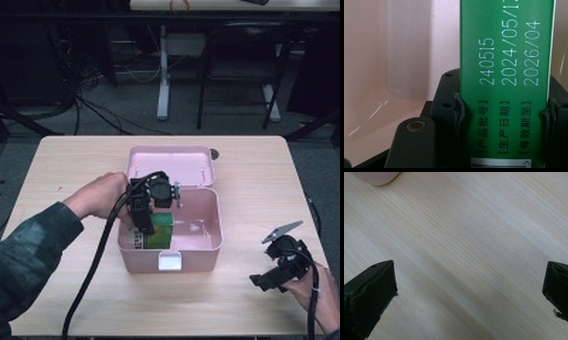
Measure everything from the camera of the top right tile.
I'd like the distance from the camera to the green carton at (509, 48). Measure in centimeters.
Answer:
7.5
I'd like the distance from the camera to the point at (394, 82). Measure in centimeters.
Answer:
26.2
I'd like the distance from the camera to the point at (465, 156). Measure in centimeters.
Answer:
8.4
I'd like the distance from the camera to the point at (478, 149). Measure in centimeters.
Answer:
8.3
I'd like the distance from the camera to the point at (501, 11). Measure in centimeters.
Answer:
7.2
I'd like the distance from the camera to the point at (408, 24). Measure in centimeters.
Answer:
24.4
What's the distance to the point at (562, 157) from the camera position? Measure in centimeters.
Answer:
8.0
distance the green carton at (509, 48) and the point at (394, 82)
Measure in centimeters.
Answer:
20.5
